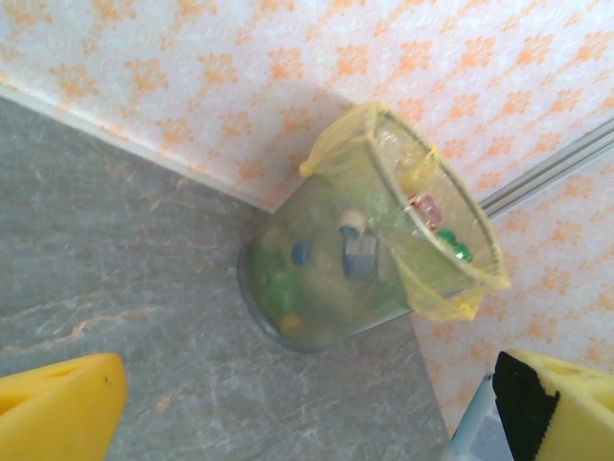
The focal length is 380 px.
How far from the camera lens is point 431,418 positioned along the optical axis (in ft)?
2.257

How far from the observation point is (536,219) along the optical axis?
30.11 inches

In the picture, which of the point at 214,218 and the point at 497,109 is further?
the point at 497,109

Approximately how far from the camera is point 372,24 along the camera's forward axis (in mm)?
501

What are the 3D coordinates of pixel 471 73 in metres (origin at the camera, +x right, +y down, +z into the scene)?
(0.263, -0.245, 0.582)

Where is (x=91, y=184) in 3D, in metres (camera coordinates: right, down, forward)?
(-0.265, -0.058, 0.471)

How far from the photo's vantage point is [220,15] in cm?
46.4

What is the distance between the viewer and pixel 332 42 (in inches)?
20.19

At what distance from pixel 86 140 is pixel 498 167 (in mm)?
734

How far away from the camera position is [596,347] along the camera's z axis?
0.628m

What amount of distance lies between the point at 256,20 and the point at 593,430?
522 mm

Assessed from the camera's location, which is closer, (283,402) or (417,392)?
(283,402)

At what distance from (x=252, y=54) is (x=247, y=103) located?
2.96 inches

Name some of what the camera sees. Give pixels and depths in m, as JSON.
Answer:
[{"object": "bin", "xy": [336, 259], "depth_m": 0.434}]

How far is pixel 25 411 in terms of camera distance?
0.066m

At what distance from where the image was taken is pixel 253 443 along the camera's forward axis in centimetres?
43.1

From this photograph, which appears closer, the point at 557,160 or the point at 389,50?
the point at 389,50

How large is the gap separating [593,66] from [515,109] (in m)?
0.122
